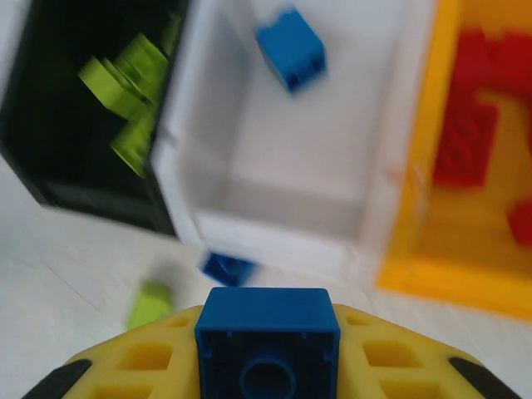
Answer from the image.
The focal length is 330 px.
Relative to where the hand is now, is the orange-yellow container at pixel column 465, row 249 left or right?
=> right
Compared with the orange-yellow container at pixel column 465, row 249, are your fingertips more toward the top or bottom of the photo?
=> bottom
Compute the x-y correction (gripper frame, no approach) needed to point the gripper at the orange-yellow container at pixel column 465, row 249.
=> 12.4 centimeters right and 4.3 centimeters down
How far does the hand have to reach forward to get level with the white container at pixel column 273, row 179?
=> 14.9 centimeters
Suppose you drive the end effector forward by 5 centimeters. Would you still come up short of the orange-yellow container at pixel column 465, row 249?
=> yes
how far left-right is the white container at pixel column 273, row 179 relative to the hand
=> 0.6 centimeters right
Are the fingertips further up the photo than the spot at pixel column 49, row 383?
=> yes
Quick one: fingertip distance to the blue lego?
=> 2.9 centimeters
